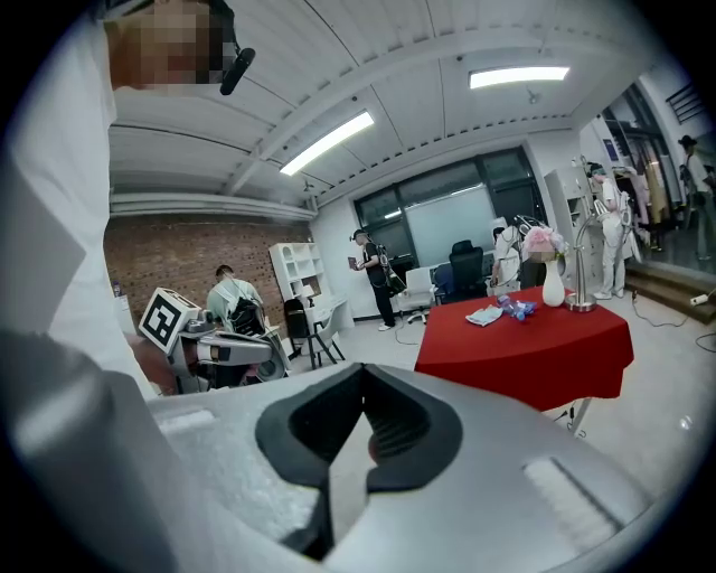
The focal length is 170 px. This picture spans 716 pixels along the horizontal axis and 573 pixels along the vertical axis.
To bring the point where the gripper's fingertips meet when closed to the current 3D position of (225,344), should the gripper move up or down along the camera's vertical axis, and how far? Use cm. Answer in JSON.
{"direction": "down", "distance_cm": 2.8}

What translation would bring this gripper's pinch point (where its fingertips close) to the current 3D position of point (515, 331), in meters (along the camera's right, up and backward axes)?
(0.589, -0.135, -0.389)

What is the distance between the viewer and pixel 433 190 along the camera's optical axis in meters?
2.923

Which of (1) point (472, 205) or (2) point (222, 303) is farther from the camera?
(1) point (472, 205)

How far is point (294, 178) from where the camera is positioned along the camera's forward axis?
2.518 meters

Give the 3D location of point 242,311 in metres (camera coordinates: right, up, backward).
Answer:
(-1.036, -0.258, -1.294)

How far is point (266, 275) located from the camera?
2.597 metres

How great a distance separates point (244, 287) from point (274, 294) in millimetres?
1260

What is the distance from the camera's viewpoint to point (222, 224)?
203.1 cm

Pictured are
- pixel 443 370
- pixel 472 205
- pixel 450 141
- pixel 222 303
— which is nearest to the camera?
pixel 443 370

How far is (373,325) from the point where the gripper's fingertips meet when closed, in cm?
323.2

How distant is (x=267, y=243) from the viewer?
2721 mm

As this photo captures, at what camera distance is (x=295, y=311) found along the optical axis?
2596 millimetres

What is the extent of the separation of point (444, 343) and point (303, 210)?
3254mm

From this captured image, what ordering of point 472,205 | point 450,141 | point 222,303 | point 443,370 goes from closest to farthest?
point 443,370 → point 222,303 → point 450,141 → point 472,205

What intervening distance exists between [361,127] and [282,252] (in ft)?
6.914

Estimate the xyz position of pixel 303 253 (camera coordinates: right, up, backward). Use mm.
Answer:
(-1085, 546, -3101)

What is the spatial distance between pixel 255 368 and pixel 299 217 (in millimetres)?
3554

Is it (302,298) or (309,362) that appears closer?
(309,362)

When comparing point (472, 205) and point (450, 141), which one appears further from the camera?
point (472, 205)

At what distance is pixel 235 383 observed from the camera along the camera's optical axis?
205 millimetres

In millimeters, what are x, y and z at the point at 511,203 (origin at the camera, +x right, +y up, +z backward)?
(2738, 1436, -2303)

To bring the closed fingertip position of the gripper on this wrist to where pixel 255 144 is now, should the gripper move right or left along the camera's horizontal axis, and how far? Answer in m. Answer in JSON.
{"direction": "left", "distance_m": 1.249}

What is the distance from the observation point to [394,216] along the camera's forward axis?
3.306 meters

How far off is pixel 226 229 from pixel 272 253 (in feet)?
2.700

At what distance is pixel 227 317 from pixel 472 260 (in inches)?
113.64

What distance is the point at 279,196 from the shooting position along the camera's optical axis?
2877mm
